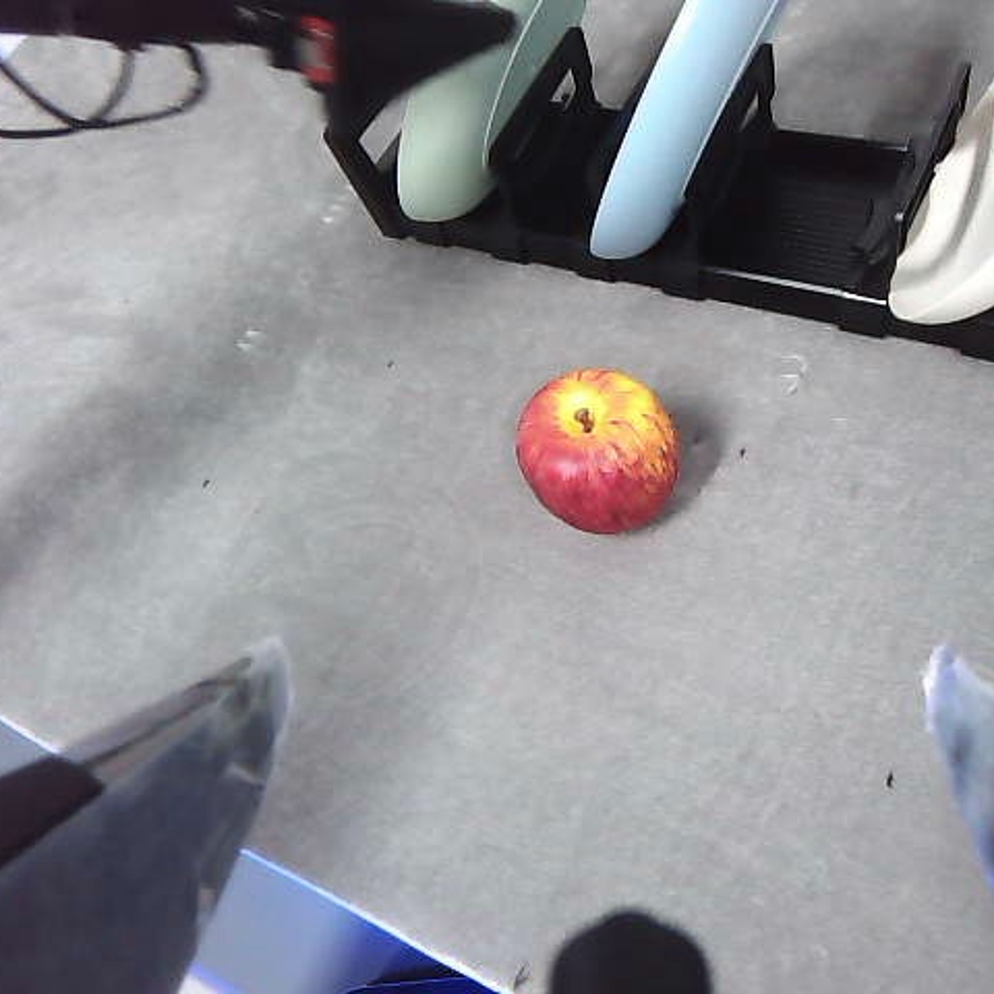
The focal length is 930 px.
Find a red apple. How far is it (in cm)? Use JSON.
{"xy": [595, 435], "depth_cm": 40.4}
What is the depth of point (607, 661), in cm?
41.9
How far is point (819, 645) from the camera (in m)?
0.400
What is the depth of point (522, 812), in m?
0.395
